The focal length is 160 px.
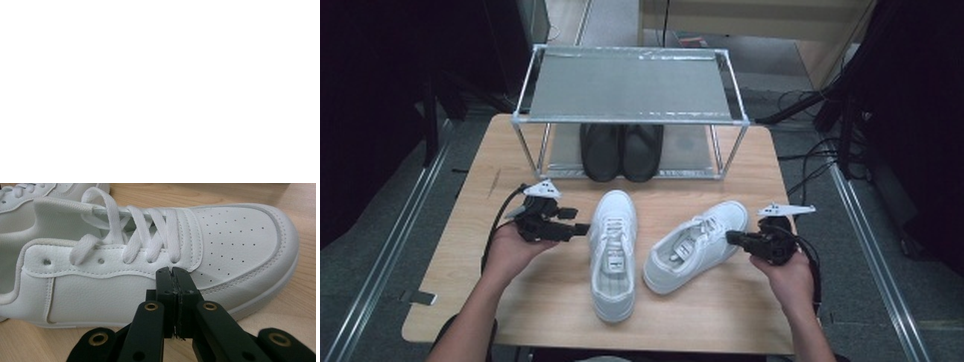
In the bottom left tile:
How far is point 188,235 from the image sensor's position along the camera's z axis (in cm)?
12.5

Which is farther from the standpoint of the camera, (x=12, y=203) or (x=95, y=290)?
(x=12, y=203)

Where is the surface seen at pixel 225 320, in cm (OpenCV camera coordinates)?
(2.6, 1.8, 6.1)

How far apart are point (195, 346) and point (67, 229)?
5.48 inches

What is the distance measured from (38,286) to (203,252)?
0.381 ft

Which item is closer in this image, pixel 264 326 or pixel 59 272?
pixel 59 272

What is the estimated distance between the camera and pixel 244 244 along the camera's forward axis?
0.379 ft

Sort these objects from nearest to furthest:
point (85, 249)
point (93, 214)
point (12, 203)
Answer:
point (85, 249)
point (93, 214)
point (12, 203)

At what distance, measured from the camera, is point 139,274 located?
108mm

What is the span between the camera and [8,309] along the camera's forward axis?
0.391 feet

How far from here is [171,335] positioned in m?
0.079

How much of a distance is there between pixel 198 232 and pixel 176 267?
0.130 ft

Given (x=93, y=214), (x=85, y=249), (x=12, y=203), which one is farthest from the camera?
(x=12, y=203)

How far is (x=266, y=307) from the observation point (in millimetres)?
141

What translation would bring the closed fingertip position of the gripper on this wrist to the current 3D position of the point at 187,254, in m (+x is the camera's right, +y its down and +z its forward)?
(0.013, -0.019, 0.004)

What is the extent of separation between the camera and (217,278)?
0.351ft

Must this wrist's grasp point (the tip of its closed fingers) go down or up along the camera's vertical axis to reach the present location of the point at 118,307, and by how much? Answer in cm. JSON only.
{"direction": "down", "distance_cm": 1.8}

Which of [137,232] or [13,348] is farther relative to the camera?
[13,348]

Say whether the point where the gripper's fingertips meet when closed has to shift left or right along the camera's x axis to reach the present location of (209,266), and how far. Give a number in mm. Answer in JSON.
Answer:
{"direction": "right", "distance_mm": 27}

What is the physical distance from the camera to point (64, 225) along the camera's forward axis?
138 mm

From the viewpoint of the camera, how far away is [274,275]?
0.121 m

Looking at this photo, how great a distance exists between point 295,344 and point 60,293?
12.8 cm

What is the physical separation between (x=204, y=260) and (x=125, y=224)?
68 mm

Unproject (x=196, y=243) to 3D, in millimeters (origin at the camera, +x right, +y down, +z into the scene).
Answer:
(29, -21, 122)

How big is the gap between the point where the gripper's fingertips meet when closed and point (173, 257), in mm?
17

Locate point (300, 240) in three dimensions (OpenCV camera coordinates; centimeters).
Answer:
(14.0, -3.1, 15.8)
